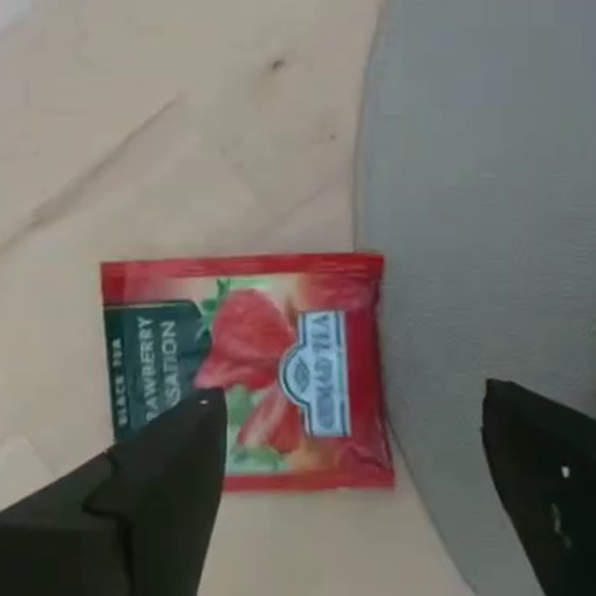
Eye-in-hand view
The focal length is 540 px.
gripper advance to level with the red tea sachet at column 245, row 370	0.028 metres.
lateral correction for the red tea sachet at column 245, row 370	0.024 metres left.
